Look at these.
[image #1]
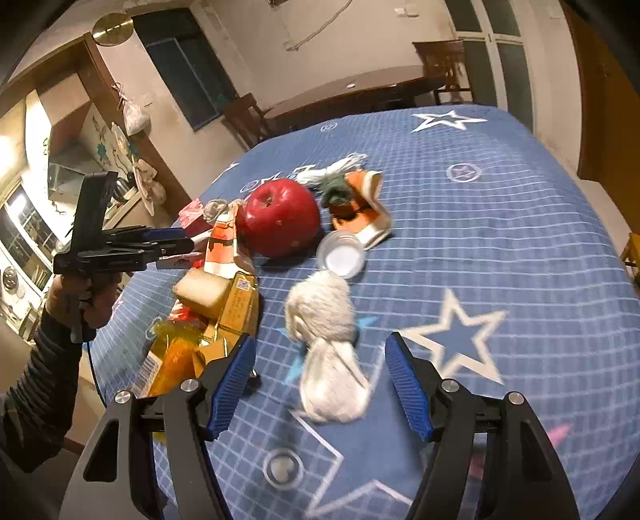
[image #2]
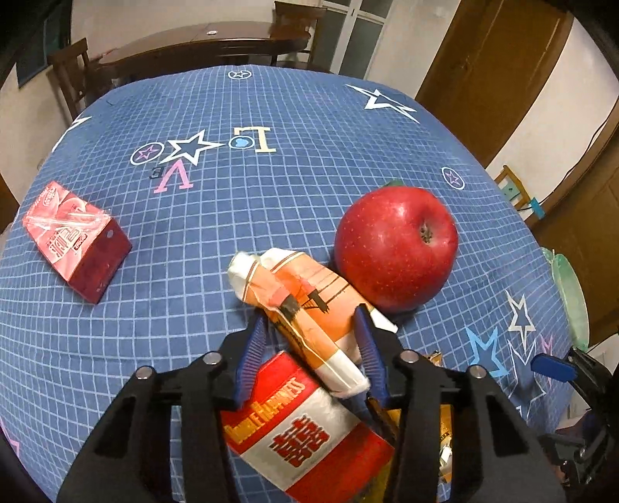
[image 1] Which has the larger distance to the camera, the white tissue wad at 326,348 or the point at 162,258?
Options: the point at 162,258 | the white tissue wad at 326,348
the point at 162,258
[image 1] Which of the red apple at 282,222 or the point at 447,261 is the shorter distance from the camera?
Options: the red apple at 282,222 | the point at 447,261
the point at 447,261
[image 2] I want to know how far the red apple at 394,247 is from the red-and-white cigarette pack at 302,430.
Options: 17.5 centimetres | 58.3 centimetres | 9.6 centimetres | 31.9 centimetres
9.6 centimetres
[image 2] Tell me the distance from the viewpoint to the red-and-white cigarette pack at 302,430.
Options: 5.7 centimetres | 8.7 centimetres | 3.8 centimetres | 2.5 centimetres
8.7 centimetres
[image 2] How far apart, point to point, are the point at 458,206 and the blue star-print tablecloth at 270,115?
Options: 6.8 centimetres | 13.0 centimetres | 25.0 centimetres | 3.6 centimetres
25.0 centimetres
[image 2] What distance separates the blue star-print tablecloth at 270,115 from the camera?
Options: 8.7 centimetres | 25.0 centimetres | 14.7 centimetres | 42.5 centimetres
25.0 centimetres
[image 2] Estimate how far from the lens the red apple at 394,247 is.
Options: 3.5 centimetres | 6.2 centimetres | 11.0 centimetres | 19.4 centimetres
11.0 centimetres
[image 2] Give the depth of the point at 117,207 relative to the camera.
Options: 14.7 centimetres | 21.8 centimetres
14.7 centimetres
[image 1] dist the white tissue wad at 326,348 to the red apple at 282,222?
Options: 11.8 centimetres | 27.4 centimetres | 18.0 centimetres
11.8 centimetres
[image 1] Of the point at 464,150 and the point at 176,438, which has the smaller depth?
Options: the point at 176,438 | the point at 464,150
the point at 176,438
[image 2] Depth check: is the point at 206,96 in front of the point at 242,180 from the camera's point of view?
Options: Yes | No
No
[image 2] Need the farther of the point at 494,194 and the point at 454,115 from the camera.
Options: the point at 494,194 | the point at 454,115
the point at 454,115
